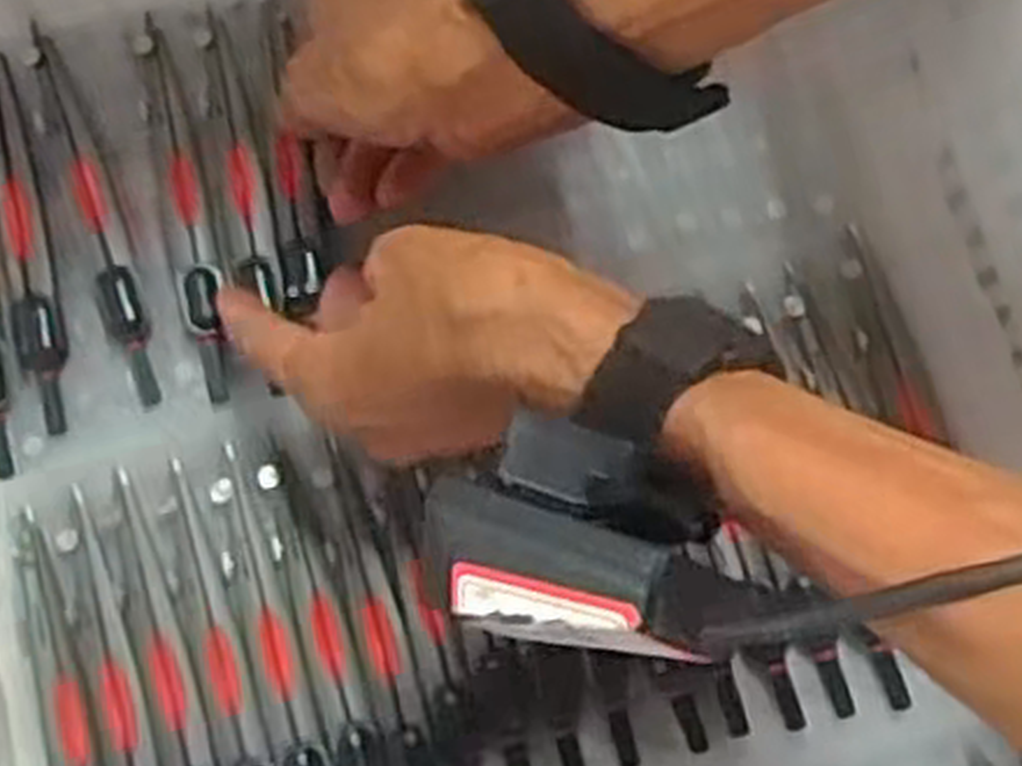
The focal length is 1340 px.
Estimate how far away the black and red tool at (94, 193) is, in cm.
42.7
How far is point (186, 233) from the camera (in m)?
0.423
